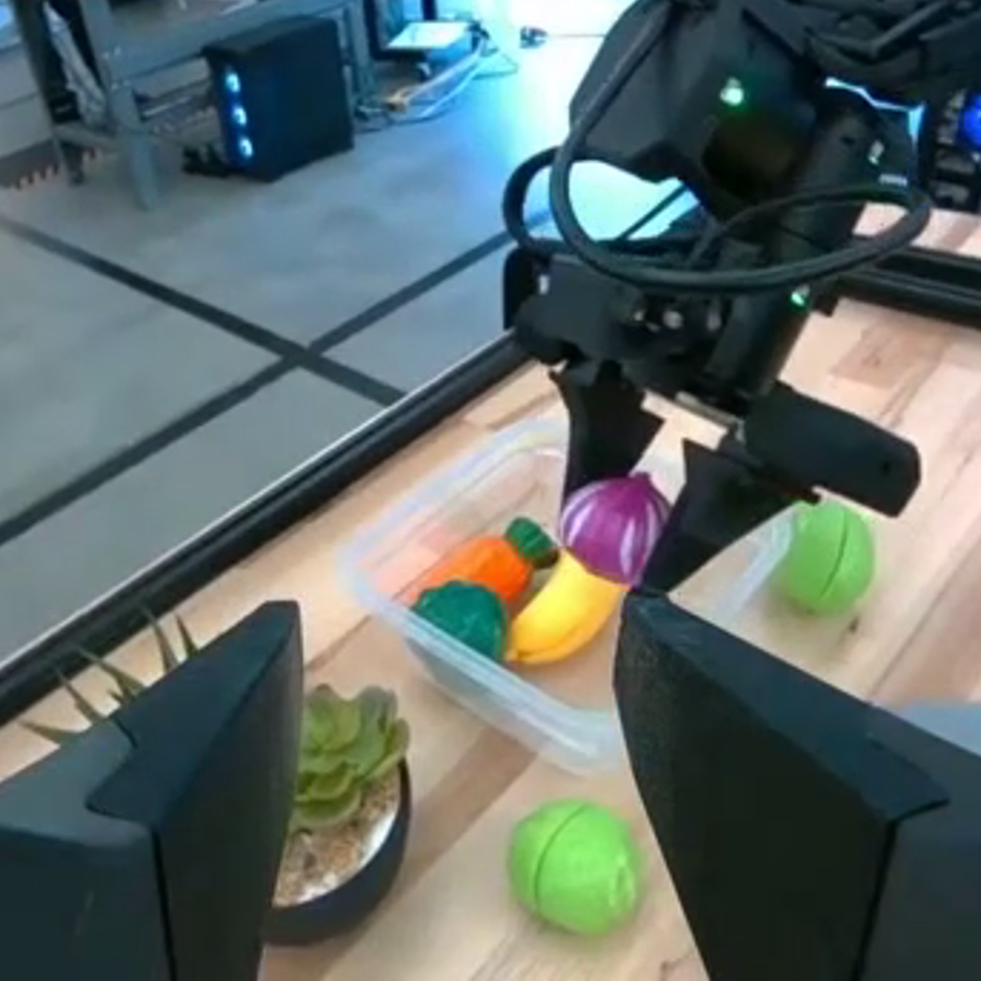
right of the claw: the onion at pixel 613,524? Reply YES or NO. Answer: YES
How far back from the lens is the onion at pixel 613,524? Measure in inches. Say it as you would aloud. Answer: Fifteen inches
